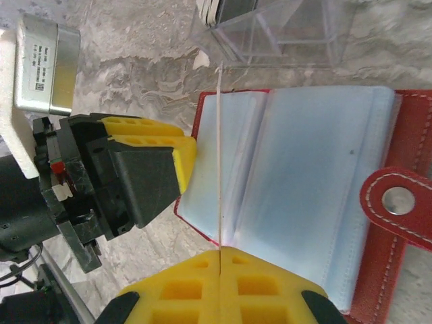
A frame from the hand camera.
- The red card holder at (x=381, y=270) - up or down from the gripper's centerline in the wrist image?
(A) up
(B) down
- (B)
- Left or right of the gripper: the red card holder at (x=381, y=270)?
(A) right
(B) left
- (A)
- How far must you still advance to be level with the red card holder at (x=381, y=270)?
(A) 0.4 in
(B) 1.6 in
(C) 3.2 in
(D) 0.8 in
- (A)
